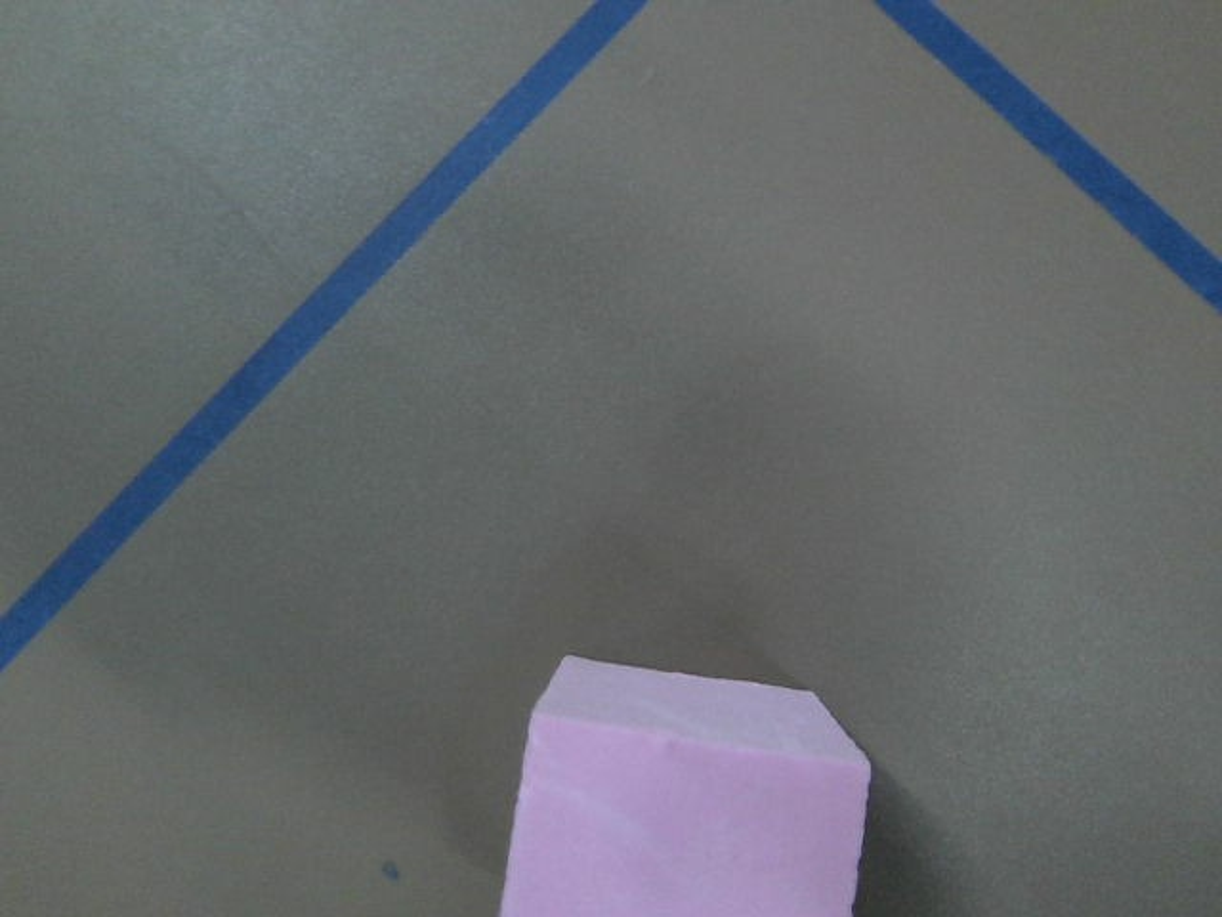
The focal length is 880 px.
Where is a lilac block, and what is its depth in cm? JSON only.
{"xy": [680, 793], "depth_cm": 16.0}
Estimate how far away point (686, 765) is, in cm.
16.1
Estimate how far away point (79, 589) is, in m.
0.230
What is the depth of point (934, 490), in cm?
22.2
